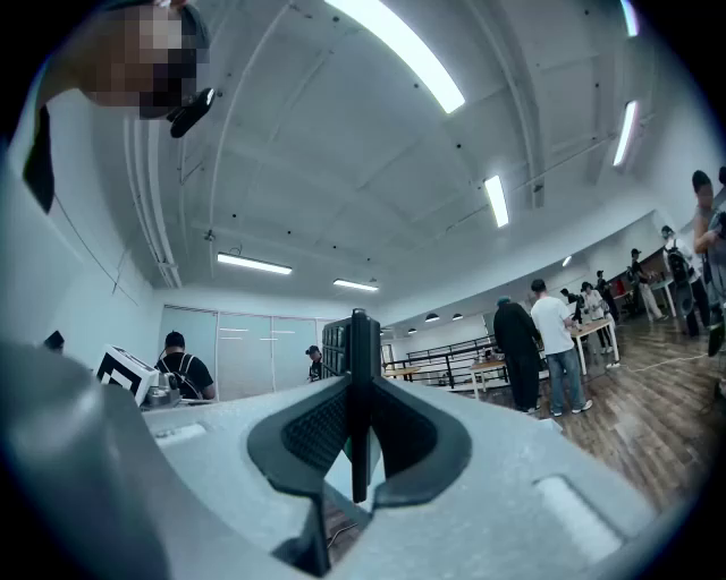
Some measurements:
Please determine how far apart the surface at column 413, row 292 and the surface at column 306, row 297 are. Use cm. Just the number. -> 283
Estimate the distance between the camera and the surface at column 306, row 297. Use cm. Just the number. -> 428
In the actual world, the surface at column 244, row 186 is how far from the surface at column 366, row 270, in cm? Just the number. -> 360
